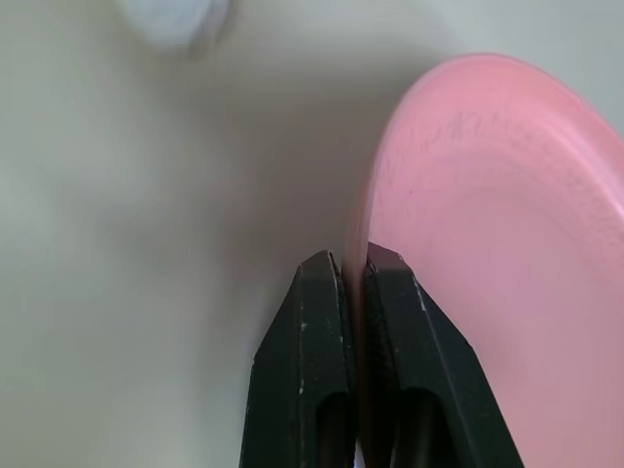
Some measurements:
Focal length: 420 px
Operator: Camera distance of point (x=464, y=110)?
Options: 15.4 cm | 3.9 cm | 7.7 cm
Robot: 15.4 cm
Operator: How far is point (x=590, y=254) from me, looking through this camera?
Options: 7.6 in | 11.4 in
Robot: 7.6 in
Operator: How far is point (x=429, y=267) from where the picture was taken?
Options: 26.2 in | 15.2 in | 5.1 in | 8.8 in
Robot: 5.1 in
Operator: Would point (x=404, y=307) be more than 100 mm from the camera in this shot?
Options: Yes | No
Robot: No
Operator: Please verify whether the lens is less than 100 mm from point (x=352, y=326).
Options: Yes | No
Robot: Yes
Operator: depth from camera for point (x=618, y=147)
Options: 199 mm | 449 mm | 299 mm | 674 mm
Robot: 199 mm
